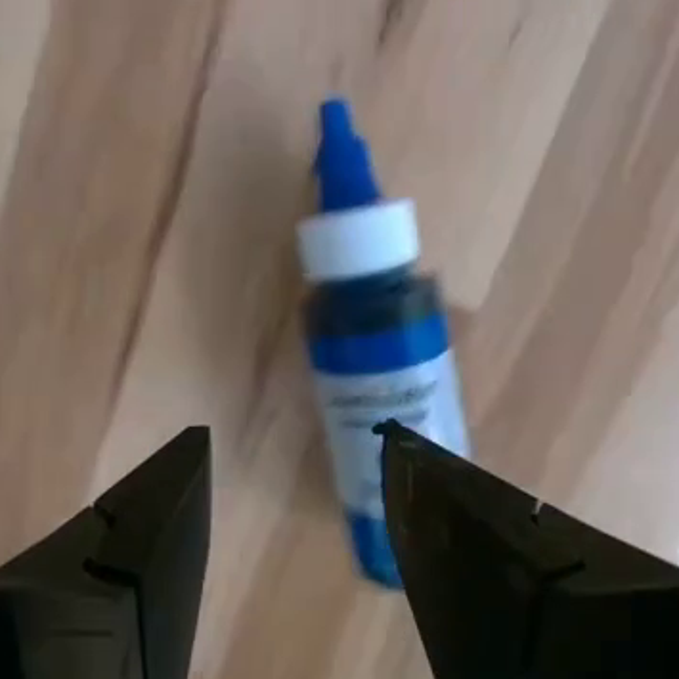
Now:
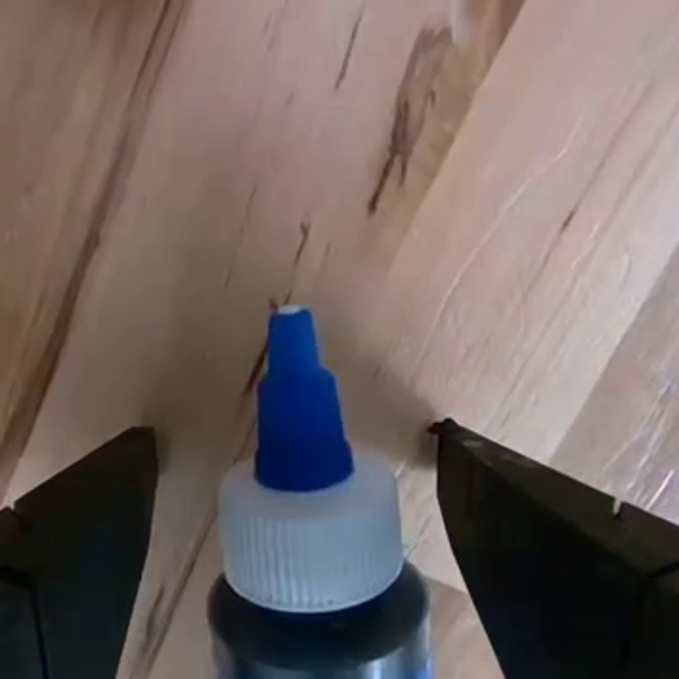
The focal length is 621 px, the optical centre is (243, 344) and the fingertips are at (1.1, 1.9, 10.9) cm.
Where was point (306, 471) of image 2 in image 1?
[354, 195]
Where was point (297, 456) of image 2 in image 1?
[347, 188]
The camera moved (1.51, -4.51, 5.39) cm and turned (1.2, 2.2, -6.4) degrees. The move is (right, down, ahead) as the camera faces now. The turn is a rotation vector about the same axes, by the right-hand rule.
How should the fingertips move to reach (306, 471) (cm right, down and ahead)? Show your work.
Match in image 1: (354, 195)
Lens distortion: small
Without the rotation = (354, 195) rotated by (-1.2, -2.2, 6.4) degrees = (344, 221)
Disparity in y = 221 − 471 = -250 px
Pixels from centre = 221 − 344 = -123 px
Depth = (focal length × move down − pixels from centre × move ahead) ÷ disparity = (621 × (-4.51) − (-123) × 5.39) ÷ (-250) = (-2800.71 − (-662.97)) ÷ (-250) = -2137.74 ÷ (-250) = 8.6 cm
Right of the camera = (x − centre x) × depth ÷ focal length = (306 − 243) × 8.6 ÷ 621 = 0.9 cm
Down from the camera = (y − centre y) × depth ÷ focal length = (471 − 344) × 8.6 ÷ 621 = 1.8 cm
From the fingertips = (right, down, depth) − fingertips = (0.9, 1.8, 8.6) − (1.1, 1.9, 10.9) = (-0.2, -0.1, -2.3) cm
Between the fingers? yes
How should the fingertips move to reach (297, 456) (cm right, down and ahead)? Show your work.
Match in image 1: (347, 188)
Lens distortion: small
Without the rotation = (347, 188) rotated by (-1.2, -2.2, 6.4) degrees = (338, 214)
Disparity in y = 214 − 456 = -242 px
Pixels from centre = 214 − 344 = -130 px
Depth = (focal length × move down − pixels from centre × move ahead) ÷ disparity = (621 × (-4.51) − (-130) × 5.39) ÷ (-242) = (-2800.71 − (-700.7)) ÷ (-242) = -2100.01 ÷ (-242) = 8.7 cm
Right of the camera = (x − centre x) × depth ÷ focal length = (297 − 243) × 8.7 ÷ 621 = 0.8 cm
Down from the camera = (y − centre y) × depth ÷ focal length = (456 − 344) × 8.7 ÷ 621 = 1.6 cm
From the fingertips = (right, down, depth) − fingertips = (0.8, 1.6, 8.7) − (1.1, 1.9, 10.9) = (-0.3, -0.3, -2.2) cm
Between the fingers? maybe
